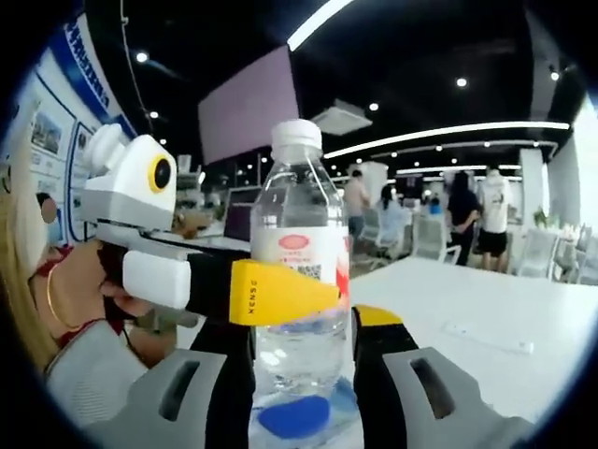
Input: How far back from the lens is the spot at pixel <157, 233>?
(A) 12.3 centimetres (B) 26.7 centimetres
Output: (A)
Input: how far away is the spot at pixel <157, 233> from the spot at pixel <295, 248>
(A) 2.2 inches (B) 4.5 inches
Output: (B)
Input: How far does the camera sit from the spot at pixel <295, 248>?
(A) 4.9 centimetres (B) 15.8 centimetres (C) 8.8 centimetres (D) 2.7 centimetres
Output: (C)
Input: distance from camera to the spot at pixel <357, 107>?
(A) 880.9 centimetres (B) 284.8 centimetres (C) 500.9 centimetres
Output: (B)
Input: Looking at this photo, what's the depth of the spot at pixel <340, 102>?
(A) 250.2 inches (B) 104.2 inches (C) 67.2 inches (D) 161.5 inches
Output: (B)
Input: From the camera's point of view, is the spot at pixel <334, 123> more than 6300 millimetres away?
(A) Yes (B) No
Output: (B)
